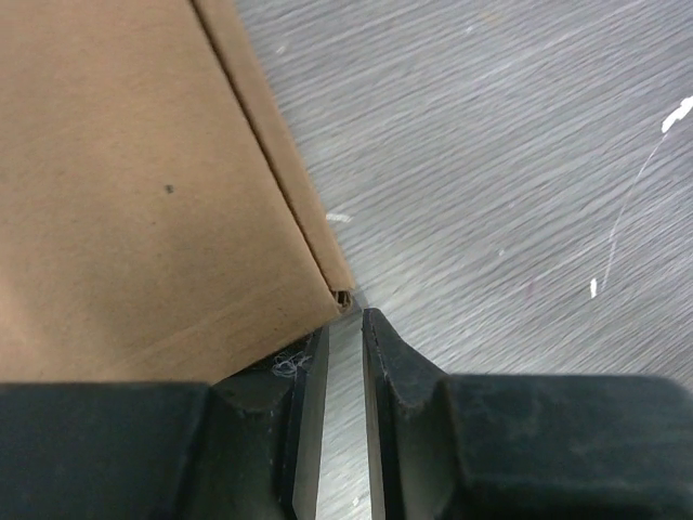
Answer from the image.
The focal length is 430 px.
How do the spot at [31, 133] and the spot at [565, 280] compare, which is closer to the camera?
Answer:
The spot at [31, 133] is closer.
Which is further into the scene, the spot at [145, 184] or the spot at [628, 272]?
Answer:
The spot at [628, 272].
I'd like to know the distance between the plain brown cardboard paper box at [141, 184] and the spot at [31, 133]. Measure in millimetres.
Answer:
I get 30mm.
